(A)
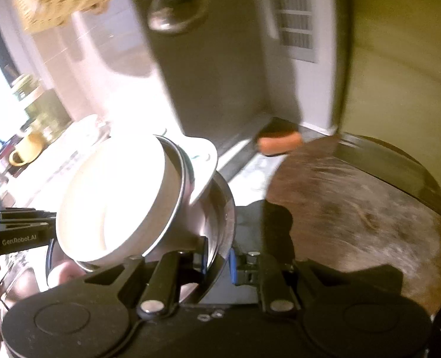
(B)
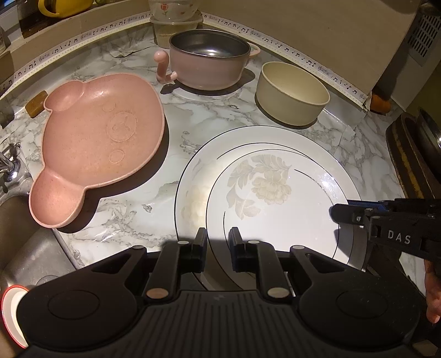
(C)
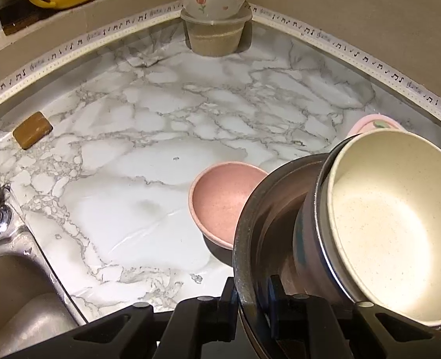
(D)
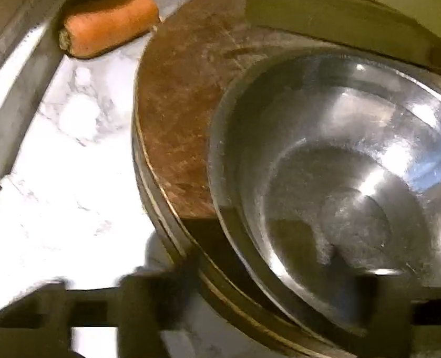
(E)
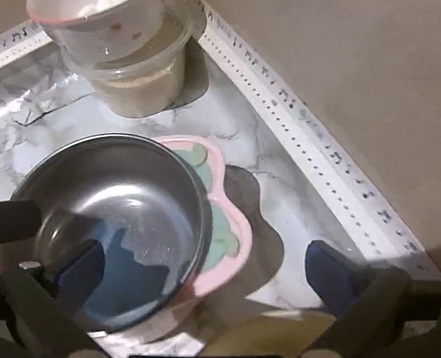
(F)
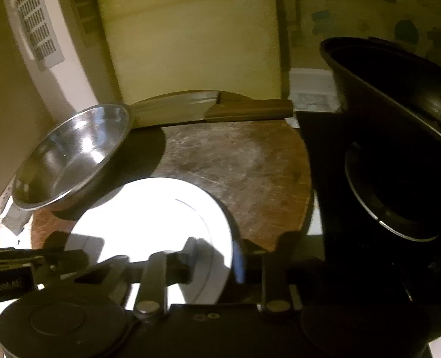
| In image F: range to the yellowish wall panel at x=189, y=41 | 0.340 m |
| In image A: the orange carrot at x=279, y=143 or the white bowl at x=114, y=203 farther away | the orange carrot |
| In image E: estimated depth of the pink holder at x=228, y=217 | 0.202 m |
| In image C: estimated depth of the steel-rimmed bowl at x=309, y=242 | 0.125 m |
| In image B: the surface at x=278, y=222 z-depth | 0.187 m |
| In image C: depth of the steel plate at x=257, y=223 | 0.150 m |
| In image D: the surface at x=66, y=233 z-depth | 0.250 m |
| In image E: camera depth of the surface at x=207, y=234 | 0.195 m |
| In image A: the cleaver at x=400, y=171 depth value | 0.300 m |
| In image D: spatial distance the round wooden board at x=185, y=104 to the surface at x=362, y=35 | 0.197 m |
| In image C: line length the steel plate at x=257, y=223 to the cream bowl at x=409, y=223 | 0.102 m |
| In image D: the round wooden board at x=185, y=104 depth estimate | 0.246 m |
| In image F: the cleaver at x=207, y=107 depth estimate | 0.310 m |
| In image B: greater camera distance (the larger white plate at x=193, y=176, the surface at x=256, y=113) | the surface at x=256, y=113 |
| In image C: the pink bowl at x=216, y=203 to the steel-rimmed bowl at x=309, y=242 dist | 0.102 m |
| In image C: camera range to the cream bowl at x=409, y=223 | 0.158 m |
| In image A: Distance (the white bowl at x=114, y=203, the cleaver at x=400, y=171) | 0.437 m |
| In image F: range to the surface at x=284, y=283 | 0.067 m |
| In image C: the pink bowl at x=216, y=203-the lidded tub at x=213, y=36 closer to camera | the pink bowl |
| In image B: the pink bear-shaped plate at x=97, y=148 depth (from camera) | 0.216 m |
